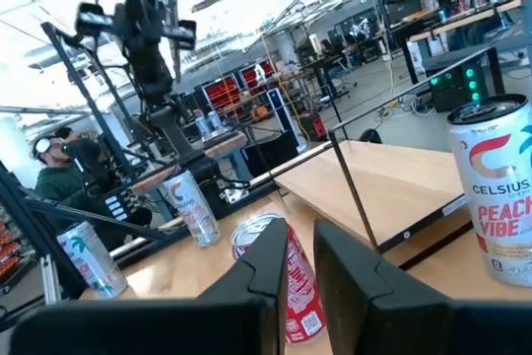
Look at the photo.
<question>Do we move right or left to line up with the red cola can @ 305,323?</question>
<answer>right</answer>
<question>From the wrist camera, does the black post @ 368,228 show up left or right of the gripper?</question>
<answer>right</answer>
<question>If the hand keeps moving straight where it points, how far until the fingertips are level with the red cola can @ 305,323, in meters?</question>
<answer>~0.144 meters</answer>
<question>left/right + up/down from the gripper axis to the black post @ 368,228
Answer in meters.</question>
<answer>0.089 meters to the right, then 0.109 meters down</answer>
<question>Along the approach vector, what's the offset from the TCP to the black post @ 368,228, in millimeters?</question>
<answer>~195 millimeters</answer>
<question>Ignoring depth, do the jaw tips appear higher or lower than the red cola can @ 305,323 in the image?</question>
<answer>higher</answer>
